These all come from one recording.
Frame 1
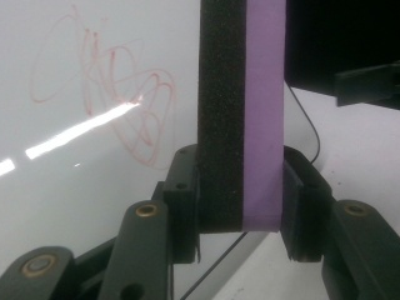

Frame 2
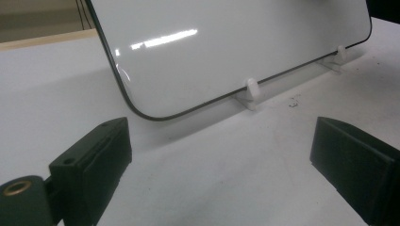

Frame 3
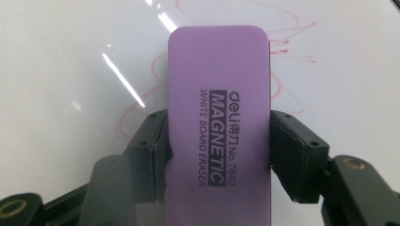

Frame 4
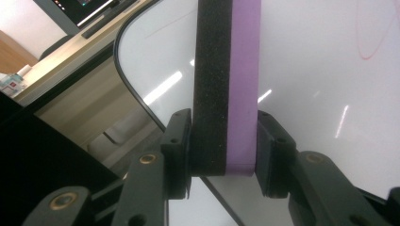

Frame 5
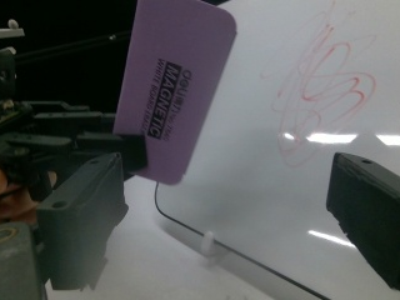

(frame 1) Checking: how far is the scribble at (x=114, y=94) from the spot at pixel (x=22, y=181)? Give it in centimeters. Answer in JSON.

{"result_cm": 9.0}

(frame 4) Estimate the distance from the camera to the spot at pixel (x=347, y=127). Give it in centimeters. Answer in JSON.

{"result_cm": 14.2}

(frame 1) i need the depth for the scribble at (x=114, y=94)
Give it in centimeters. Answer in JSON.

{"result_cm": 22.1}

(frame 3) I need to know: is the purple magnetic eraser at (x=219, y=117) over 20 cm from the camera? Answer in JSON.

{"result": false}

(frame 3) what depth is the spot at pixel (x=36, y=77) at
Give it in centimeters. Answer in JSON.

{"result_cm": 12.4}

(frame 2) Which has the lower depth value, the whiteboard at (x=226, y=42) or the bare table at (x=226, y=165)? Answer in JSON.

{"result": "bare table"}

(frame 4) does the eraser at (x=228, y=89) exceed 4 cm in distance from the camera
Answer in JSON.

{"result": true}

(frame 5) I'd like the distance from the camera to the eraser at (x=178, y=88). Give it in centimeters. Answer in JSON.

{"result_cm": 14.7}

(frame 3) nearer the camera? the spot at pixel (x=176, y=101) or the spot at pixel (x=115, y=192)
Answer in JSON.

{"result": "spot at pixel (x=115, y=192)"}

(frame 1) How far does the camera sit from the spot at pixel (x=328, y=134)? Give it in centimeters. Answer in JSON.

{"result_cm": 40.6}

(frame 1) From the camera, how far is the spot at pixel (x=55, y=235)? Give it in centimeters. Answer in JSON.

{"result_cm": 17.6}

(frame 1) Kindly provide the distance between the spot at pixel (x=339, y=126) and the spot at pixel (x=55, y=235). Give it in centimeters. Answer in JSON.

{"result_cm": 40.8}

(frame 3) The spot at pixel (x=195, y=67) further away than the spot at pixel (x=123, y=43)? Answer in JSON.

{"result": false}

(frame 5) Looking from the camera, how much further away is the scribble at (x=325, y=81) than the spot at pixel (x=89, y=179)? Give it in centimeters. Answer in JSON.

{"result_cm": 14.9}

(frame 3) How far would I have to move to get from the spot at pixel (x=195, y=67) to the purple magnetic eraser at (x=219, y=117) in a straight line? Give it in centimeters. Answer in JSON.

{"result_cm": 2.3}

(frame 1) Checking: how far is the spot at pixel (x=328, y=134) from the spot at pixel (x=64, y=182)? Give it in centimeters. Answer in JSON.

{"result_cm": 36.5}

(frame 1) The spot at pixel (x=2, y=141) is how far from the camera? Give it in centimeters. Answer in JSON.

{"result_cm": 17.6}

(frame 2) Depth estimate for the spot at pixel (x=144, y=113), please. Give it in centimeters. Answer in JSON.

{"result_cm": 17.3}

